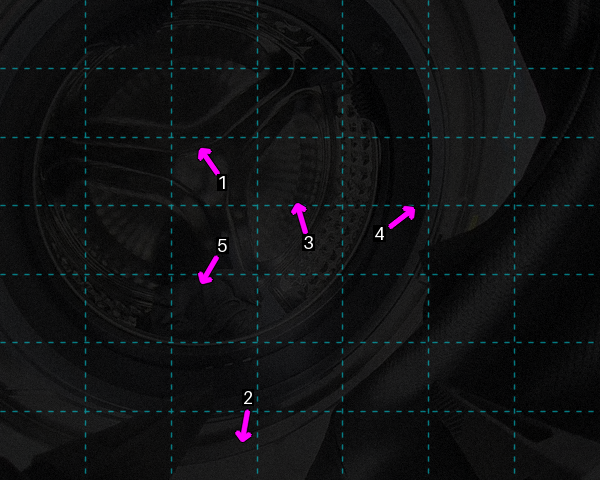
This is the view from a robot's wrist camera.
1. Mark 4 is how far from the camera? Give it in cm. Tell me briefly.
Mark 4 appears at a camera distance of 20.7 centimetres.
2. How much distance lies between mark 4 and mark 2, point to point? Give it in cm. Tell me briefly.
From mark 4 to mark 2 it is 28.4 centimetres.
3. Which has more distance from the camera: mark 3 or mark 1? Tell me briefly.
Of mark 1 and mark 3, the one farther from the camera is mark 3.
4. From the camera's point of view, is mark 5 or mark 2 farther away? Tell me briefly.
Comparing mark 2 with mark 5, the object at greater depth is mark 5.
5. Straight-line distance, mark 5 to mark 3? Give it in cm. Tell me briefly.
The estimated distance from mark 3 to mark 5 is 27.3 centimetres.
